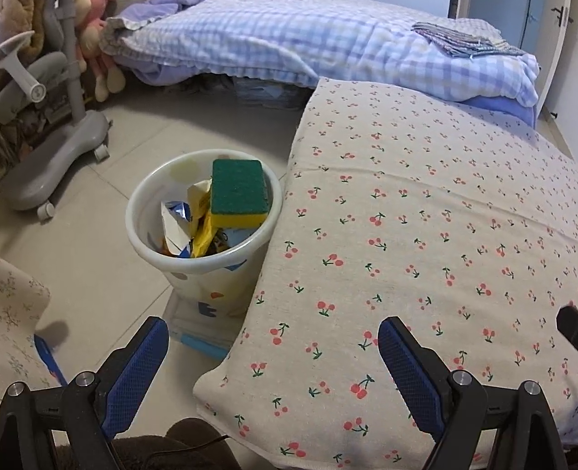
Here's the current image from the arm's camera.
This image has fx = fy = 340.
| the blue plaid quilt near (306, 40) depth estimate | 57 cm |
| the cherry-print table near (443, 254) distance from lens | 24 cm |
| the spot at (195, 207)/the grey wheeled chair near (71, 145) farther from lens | the grey wheeled chair near (71, 145) |
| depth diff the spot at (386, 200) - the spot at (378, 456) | 14 cm |
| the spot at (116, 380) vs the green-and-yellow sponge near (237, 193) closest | the spot at (116, 380) |
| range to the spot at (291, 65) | 62 cm |
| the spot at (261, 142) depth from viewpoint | 89 cm |
